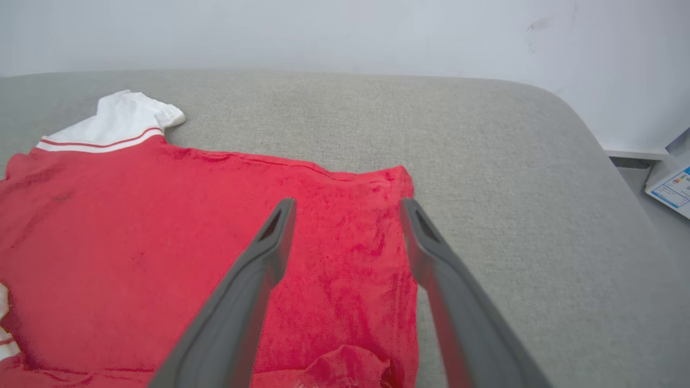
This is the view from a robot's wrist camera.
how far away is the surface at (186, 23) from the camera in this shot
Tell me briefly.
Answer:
Roughly 54.0 cm from the viewpoint.
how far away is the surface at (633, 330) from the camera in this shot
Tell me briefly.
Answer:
Roughly 19.0 cm from the viewpoint.
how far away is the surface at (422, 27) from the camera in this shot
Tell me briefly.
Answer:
Roughly 50.5 cm from the viewpoint.
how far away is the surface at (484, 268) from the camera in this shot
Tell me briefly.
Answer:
Roughly 21.6 cm from the viewpoint.
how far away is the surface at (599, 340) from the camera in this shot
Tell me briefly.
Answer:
Roughly 18.6 cm from the viewpoint.
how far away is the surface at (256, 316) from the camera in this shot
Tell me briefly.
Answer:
Roughly 6.9 cm from the viewpoint.
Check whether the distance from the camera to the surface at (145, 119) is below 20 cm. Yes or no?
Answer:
No.
